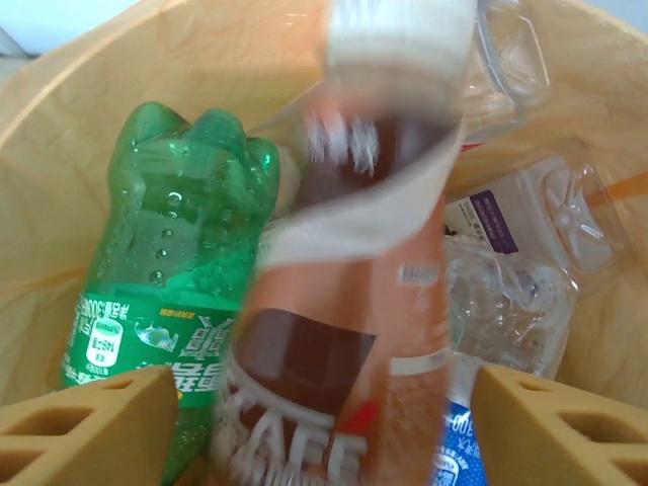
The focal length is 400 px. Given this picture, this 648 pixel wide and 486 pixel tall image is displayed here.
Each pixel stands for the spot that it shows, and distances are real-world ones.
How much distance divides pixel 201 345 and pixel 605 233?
17.5cm

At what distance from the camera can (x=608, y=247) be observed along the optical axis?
0.582ft

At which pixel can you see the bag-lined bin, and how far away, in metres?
(81, 123), 0.154 metres

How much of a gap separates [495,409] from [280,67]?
0.17 m

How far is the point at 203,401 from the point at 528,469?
9.6 cm

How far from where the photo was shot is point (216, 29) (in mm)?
163

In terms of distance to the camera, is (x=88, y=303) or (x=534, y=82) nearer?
(x=88, y=303)

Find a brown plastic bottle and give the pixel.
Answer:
(343, 304)

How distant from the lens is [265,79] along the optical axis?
19.7 centimetres

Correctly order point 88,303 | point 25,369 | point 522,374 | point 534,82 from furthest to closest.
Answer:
point 534,82 → point 25,369 → point 88,303 → point 522,374

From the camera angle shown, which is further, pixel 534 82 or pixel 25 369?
pixel 534 82

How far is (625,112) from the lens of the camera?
0.15 meters

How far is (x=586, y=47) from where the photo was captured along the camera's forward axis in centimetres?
14.3

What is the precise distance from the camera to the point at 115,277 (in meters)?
0.13

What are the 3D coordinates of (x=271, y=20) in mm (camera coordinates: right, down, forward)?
(-21, -93, 169)

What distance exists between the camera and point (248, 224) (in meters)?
0.15

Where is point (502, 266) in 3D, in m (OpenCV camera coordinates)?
(0.081, 0.012, 0.178)

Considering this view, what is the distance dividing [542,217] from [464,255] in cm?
3.6

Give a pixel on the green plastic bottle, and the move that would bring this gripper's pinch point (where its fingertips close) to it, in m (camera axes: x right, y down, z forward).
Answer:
(162, 263), offset (-0.052, -0.026, 0.034)

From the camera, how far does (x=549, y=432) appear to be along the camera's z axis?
0.06 meters
